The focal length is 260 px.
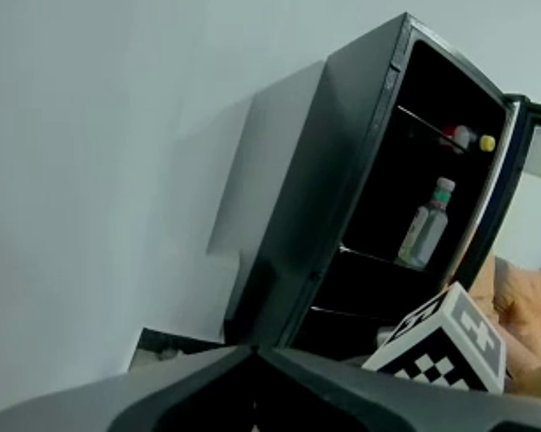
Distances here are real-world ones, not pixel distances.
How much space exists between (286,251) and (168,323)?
0.463 metres

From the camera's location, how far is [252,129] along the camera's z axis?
0.725 m

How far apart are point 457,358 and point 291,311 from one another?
1.411 ft

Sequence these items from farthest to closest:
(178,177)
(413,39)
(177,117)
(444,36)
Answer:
1. (444,36)
2. (178,177)
3. (177,117)
4. (413,39)

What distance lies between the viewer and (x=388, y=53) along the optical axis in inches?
16.28

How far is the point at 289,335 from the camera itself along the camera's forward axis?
54.1 cm

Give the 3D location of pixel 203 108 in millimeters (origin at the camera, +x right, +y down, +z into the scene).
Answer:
(-163, -268, 618)

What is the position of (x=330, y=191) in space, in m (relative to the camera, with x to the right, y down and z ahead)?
(0.117, -0.048, 0.512)

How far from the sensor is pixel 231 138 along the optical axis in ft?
2.156

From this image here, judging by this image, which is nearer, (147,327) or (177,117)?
(177,117)

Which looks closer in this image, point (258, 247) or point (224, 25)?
point (224, 25)

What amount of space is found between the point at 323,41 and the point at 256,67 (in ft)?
0.796

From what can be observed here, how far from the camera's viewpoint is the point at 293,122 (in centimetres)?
74.1

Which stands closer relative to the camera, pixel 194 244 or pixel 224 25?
pixel 224 25

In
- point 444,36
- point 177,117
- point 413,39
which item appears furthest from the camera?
point 444,36

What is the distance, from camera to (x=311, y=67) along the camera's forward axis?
0.708 meters

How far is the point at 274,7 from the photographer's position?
1.910 feet

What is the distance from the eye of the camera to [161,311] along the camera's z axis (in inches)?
29.59

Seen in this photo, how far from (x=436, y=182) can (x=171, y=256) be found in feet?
2.305

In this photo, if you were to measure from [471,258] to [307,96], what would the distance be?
60.1cm

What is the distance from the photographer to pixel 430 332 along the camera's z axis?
0.451 feet

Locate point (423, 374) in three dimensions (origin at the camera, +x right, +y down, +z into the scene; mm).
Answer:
(93, 94, 135)

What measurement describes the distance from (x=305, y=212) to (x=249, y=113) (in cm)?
33.1
